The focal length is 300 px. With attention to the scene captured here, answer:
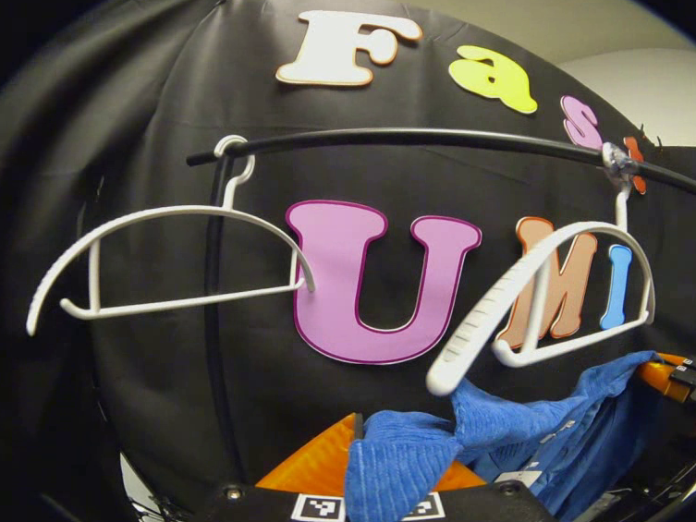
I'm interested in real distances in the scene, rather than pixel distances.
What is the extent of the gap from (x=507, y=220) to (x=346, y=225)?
315mm

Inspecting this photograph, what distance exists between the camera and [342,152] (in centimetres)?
45.0

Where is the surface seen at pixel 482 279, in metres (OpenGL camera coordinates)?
(0.247, -0.036, -0.504)

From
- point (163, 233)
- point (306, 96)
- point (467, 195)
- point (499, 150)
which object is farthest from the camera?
point (467, 195)

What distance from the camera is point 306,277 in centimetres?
44.8

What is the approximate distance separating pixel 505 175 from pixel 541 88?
379mm

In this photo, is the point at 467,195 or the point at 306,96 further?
the point at 467,195

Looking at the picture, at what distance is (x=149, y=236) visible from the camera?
389mm

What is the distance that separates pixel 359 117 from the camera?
0.451 meters

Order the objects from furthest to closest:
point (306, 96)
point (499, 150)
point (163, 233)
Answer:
point (306, 96) > point (163, 233) > point (499, 150)

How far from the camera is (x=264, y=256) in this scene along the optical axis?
17.45 inches

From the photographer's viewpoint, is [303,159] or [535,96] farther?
[535,96]

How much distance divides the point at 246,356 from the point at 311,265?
20.2 centimetres

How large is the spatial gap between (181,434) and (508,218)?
31.49 inches

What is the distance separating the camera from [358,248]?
0.463 meters

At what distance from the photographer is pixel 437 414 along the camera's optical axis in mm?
512

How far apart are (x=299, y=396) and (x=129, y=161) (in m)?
0.545

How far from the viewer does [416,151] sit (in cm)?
46.9

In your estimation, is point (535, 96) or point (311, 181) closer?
point (311, 181)

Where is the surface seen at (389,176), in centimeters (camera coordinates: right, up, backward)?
(6.7, 16.0, -46.4)

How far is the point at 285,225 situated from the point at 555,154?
0.375 metres

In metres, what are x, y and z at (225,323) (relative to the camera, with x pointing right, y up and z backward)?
(-0.198, -0.111, -0.435)

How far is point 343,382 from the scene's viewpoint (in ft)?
1.553
